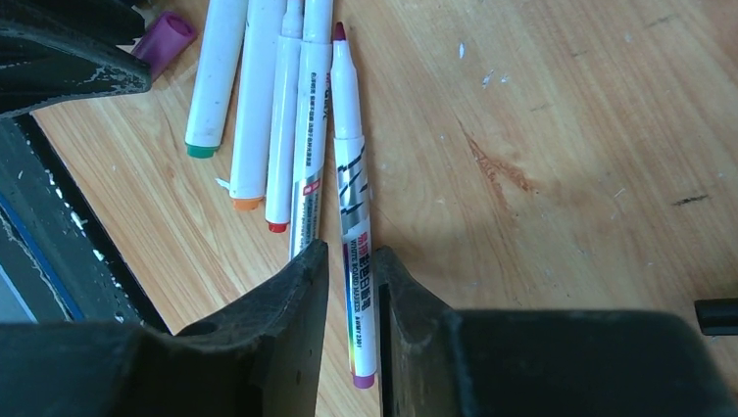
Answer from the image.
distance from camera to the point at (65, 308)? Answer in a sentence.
The depth at the point at (65, 308) is 278 millimetres.
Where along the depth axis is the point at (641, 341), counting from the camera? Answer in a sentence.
The z-distance from the camera to the point at (641, 341) is 33 millimetres.
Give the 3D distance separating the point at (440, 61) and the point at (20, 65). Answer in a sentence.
The point at (20, 65) lies at a distance from the point at (440, 61) of about 128 millimetres.
